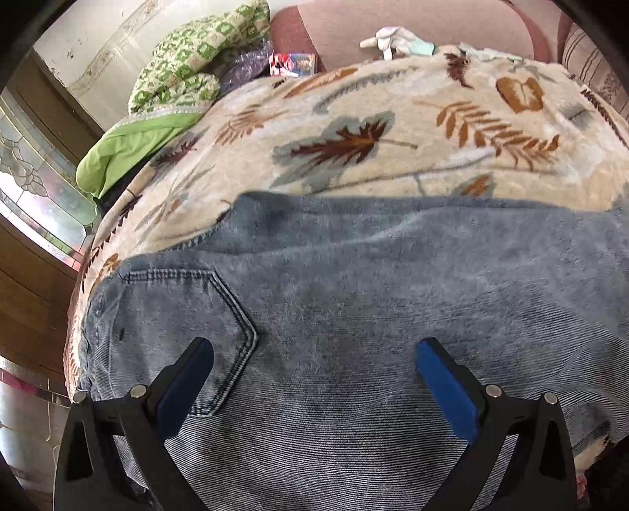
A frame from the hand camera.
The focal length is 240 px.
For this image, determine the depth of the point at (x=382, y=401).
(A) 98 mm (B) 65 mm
(A) 98 mm
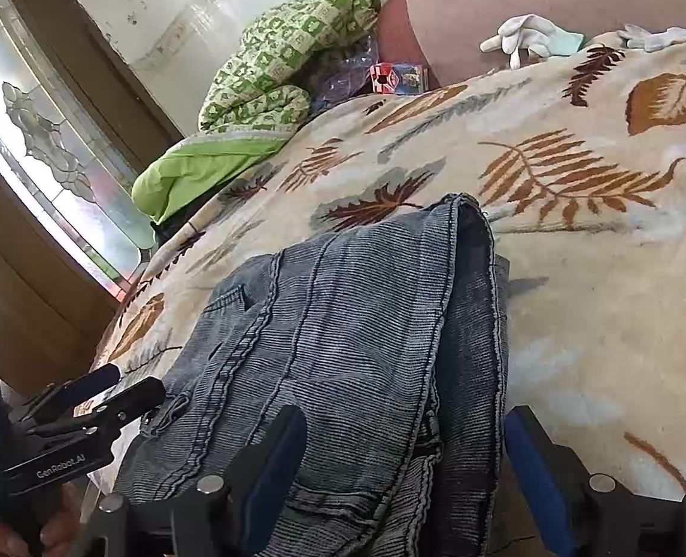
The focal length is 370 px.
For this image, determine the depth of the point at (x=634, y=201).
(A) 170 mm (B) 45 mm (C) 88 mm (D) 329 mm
(A) 170 mm
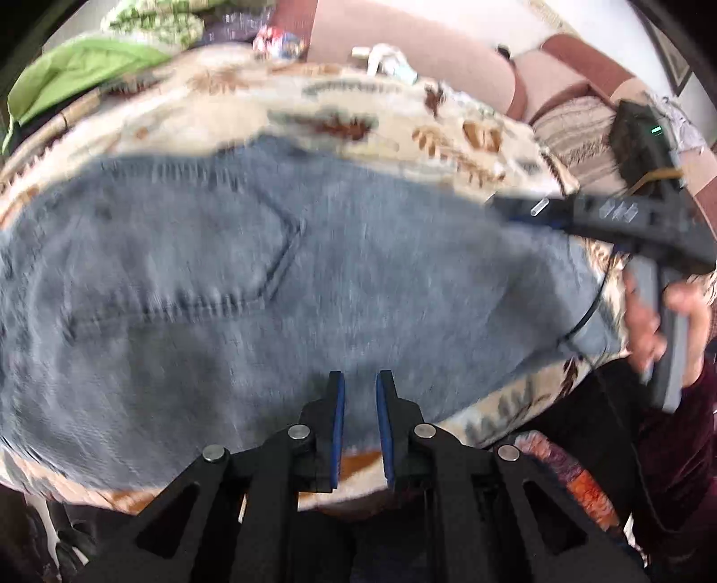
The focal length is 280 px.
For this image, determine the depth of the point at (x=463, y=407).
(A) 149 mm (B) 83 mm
(A) 149 mm
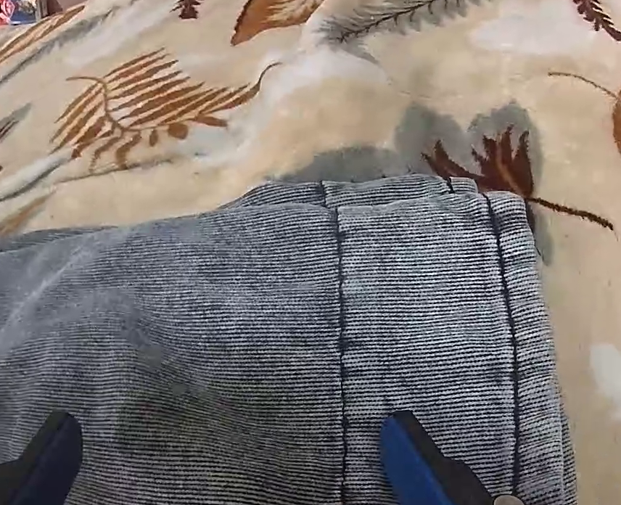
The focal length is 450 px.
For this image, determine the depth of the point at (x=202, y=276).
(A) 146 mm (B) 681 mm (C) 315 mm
(A) 146 mm
